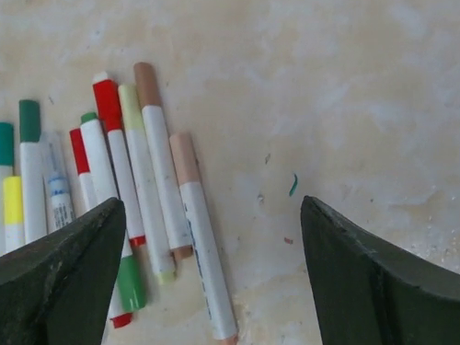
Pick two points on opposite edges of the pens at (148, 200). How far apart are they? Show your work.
True span ≈ 11.9 cm
Endpoints: (123, 84), (164, 274)
Apparent span = √((164 - 123)² + (274 - 84)²) = 194 px
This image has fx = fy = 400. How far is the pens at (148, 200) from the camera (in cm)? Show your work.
Distance = focal length · true span / apparent span = 400 · 11.9 / 194 = 24.5 cm
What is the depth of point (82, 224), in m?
0.113
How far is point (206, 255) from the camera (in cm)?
22.6
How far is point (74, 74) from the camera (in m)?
0.270
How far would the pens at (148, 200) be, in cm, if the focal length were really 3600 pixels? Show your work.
Distance = focal length · true span / apparent span = 3600 · 11.9 / 194 = 220.8 cm
